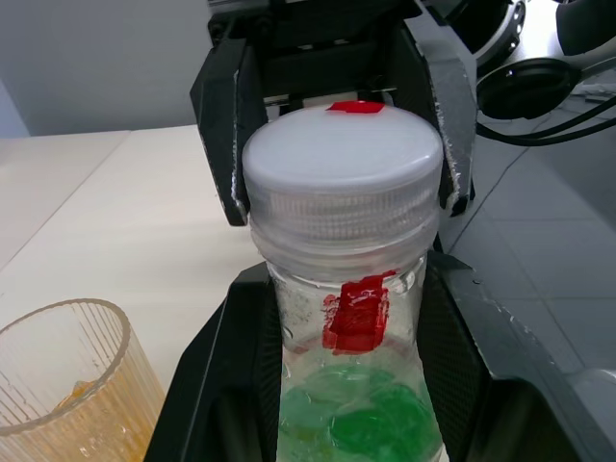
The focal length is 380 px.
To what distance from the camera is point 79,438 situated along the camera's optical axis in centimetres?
15.4

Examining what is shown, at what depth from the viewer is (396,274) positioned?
2.70 inches

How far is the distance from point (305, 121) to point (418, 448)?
8.0 cm

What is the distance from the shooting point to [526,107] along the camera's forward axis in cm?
26.4

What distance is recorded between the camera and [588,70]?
0.789 feet

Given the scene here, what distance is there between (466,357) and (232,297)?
0.136ft

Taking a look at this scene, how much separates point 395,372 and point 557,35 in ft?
0.814

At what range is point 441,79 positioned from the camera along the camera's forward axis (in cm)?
7.9

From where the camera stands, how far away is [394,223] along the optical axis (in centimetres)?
6.1

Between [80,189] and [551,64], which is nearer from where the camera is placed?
[551,64]

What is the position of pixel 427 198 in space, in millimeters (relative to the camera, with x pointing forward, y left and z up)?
(68, -22, 6)

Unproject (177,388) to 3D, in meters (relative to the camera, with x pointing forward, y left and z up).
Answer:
(0.060, 0.020, -0.025)

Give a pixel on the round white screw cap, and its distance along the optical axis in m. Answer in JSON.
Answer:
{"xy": [341, 163], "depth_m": 0.061}

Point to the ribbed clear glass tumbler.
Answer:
(67,385)

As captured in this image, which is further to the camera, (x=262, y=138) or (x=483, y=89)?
(x=483, y=89)

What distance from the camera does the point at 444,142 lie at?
0.235ft

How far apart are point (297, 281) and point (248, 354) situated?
0.051 ft

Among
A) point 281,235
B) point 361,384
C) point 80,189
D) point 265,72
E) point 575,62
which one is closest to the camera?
point 281,235

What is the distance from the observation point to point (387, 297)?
71 mm
